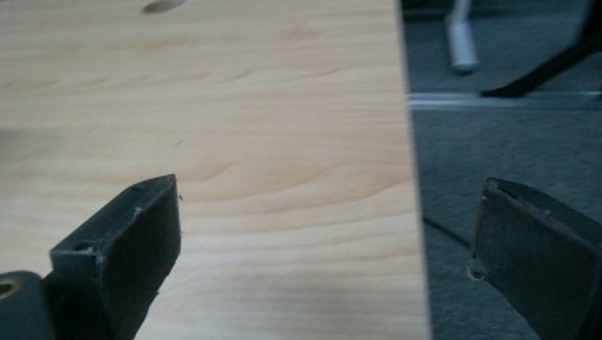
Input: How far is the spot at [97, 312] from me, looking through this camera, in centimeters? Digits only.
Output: 6
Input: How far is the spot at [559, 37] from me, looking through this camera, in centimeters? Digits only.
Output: 145
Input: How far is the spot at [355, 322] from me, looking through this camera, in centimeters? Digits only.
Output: 12
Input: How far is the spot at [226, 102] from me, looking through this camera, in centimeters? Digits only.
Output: 24
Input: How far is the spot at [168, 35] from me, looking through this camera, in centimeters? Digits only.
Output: 34
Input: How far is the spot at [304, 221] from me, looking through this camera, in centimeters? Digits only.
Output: 16
